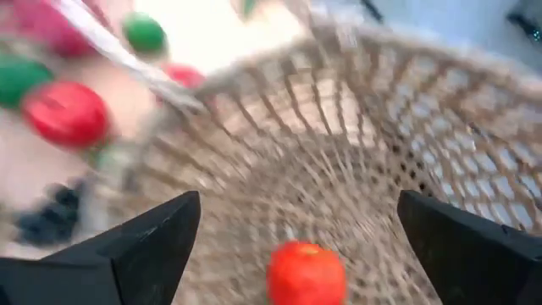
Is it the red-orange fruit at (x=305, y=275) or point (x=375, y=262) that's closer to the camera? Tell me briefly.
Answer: The closer one is the red-orange fruit at (x=305, y=275).
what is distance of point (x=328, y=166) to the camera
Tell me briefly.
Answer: Point (x=328, y=166) sits about 0.357m away.
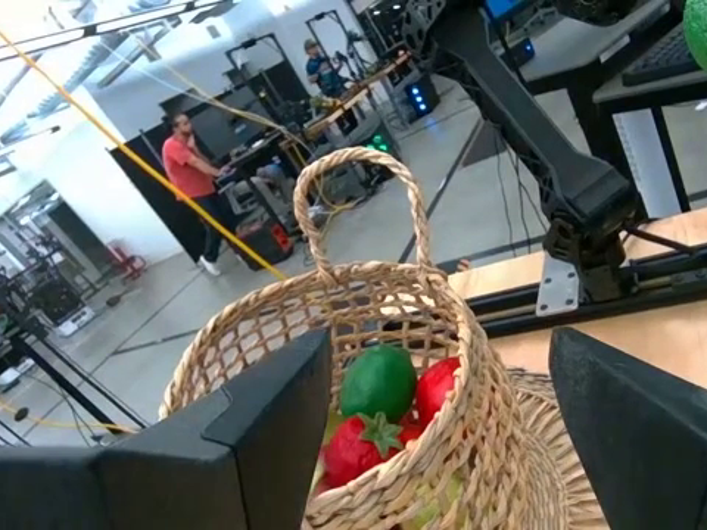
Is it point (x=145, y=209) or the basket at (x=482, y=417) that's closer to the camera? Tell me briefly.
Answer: The closer one is the basket at (x=482, y=417).
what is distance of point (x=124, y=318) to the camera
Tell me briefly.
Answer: Point (x=124, y=318) sits about 5.313m away.
